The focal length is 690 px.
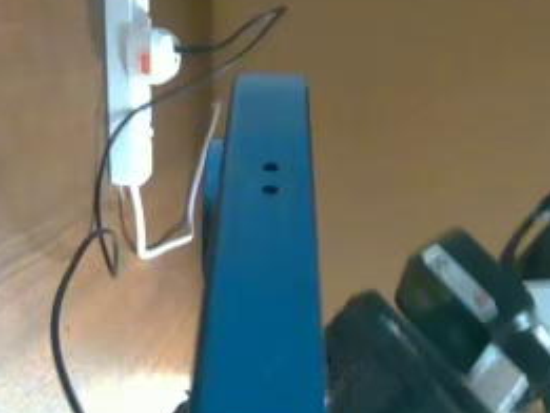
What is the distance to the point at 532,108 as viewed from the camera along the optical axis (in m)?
0.95

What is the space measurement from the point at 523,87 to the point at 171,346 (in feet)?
1.95

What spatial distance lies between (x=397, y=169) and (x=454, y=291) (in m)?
0.78

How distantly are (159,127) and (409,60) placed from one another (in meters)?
0.38

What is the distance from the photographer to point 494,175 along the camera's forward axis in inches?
38.69

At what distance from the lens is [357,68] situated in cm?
98.4

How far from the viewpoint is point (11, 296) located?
491 mm

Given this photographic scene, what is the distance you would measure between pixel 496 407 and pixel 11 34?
39.1 cm

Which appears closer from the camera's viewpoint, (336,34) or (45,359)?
(45,359)

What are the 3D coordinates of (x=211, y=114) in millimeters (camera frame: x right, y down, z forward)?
(-96, -138, 1031)

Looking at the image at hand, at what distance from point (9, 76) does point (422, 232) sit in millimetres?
697

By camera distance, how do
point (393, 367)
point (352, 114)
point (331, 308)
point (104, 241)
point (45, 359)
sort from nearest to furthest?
point (393, 367)
point (45, 359)
point (104, 241)
point (352, 114)
point (331, 308)

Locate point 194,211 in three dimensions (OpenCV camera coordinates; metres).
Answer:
(-0.114, 0.007, 0.969)

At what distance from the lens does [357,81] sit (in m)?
0.99

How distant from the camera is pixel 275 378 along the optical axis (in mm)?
80

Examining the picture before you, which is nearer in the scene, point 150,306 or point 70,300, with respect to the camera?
point 70,300

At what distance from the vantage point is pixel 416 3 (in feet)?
3.11

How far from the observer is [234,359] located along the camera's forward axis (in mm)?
82

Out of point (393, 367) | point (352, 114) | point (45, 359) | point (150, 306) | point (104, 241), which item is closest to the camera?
point (393, 367)

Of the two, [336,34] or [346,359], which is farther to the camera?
[336,34]

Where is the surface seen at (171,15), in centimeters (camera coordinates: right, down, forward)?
(-12.5, -23.1, 82.2)

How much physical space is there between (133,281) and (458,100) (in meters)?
0.52

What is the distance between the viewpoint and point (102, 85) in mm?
626
